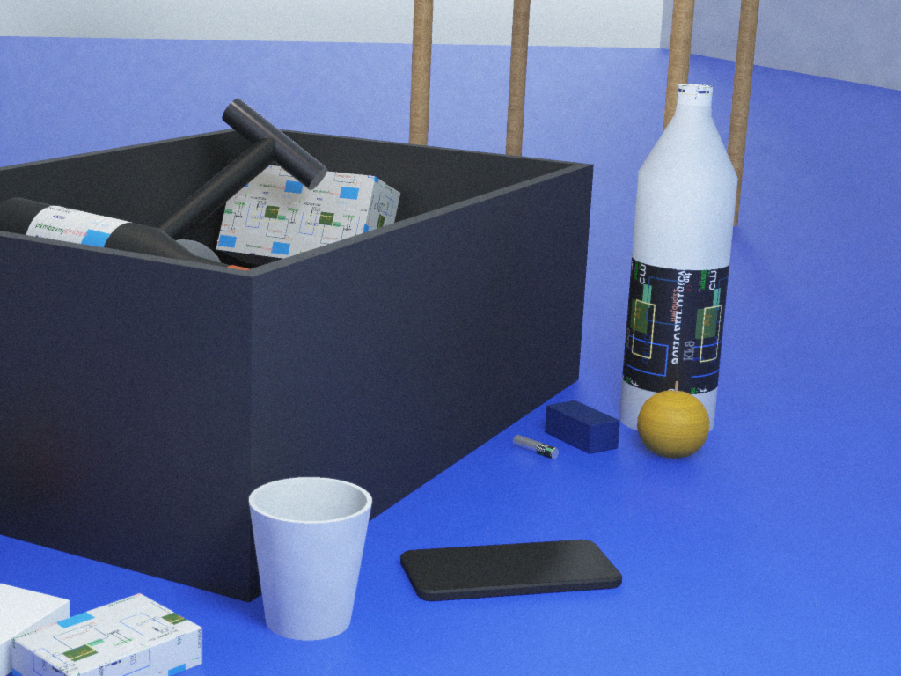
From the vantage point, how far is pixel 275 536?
35.04 inches

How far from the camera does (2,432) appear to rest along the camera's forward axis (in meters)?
1.026

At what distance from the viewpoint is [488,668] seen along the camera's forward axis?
0.889m

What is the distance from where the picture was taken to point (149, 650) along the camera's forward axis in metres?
0.845

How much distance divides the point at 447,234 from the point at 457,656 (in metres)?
0.371

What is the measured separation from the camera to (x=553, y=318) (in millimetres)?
1391

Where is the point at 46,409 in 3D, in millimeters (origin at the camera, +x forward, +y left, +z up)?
(1003, 278, -49)

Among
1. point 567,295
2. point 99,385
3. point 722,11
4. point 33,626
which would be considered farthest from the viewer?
point 722,11

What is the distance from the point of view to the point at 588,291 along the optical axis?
186.1cm

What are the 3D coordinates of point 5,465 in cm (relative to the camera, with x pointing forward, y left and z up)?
(103.1, 31.4, -9.0)

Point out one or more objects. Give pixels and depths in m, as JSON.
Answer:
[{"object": "block", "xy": [582, 427], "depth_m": 1.272}, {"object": "battery", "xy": [536, 447], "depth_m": 1.259}]

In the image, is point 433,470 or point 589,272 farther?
point 589,272

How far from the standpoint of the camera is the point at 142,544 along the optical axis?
39.04 inches

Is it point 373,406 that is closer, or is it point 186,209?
point 373,406

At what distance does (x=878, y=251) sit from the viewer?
2.200 m

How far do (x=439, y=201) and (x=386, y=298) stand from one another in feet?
1.440

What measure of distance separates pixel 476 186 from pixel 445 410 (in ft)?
1.143

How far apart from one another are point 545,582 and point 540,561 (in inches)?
1.37
